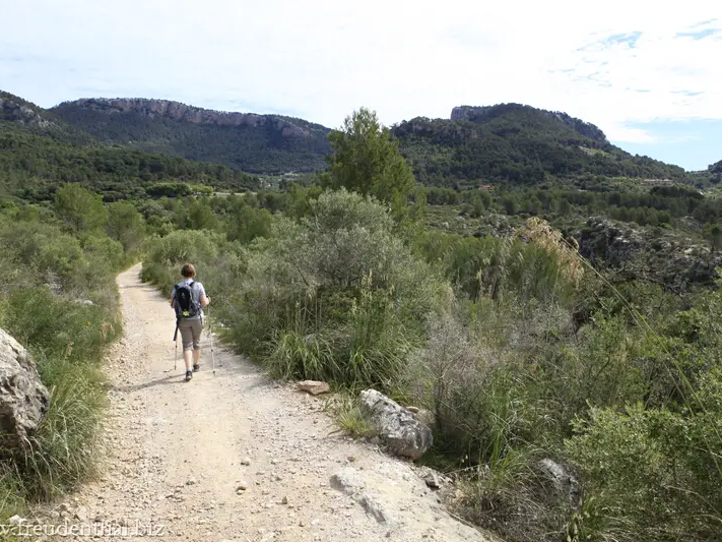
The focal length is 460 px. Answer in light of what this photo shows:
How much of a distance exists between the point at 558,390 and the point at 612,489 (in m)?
1.75

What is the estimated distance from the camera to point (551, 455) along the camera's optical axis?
4.10 meters

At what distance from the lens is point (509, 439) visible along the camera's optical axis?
427cm

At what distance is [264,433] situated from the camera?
497 centimetres

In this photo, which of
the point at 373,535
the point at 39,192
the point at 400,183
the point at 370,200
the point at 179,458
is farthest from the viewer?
the point at 39,192

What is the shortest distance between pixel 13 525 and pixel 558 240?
4.73 metres

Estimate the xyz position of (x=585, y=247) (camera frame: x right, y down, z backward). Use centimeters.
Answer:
(1147, -119, -2377)

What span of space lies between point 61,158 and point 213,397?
8587 cm

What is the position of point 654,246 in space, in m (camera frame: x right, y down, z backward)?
(15.26, -1.27, -24.22)

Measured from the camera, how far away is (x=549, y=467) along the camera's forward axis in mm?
3816

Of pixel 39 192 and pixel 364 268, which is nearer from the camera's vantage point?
pixel 364 268

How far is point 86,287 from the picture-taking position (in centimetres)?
1586

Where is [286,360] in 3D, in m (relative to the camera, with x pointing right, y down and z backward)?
(-1.06, 1.27, -6.58)

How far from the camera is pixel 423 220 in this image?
16137mm

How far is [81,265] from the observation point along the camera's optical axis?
1674 centimetres

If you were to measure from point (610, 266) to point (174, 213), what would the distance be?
180 ft

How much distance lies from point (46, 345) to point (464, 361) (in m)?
5.71

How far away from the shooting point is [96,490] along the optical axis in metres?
3.89

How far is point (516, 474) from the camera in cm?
381

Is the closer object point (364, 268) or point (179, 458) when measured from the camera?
point (179, 458)

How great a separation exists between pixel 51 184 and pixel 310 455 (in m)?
72.1

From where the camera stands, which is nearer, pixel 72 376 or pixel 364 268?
pixel 72 376

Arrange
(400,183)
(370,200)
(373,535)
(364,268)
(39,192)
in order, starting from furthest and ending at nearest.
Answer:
(39,192), (400,183), (370,200), (364,268), (373,535)
